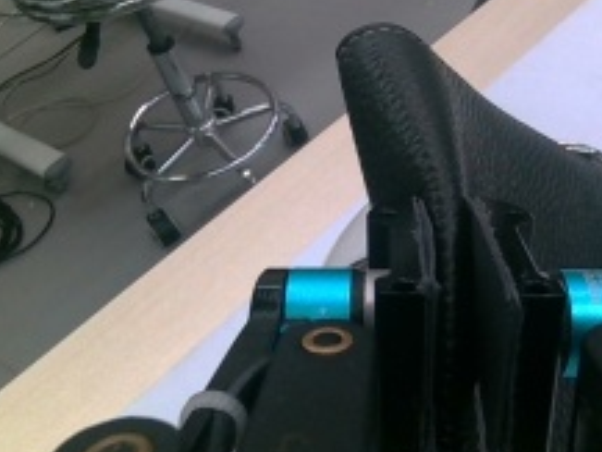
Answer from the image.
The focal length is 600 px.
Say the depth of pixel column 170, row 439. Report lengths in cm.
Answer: It's roughly 6.3 cm from the lens.
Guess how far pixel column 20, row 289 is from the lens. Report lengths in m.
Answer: Approximately 1.287 m.
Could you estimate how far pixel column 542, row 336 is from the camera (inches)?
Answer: Estimated at 3.0 in.
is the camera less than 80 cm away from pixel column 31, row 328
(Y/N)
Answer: N
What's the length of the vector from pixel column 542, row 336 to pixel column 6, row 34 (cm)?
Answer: It comes to 217.3 cm.
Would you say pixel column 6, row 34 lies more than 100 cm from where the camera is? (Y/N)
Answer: Y
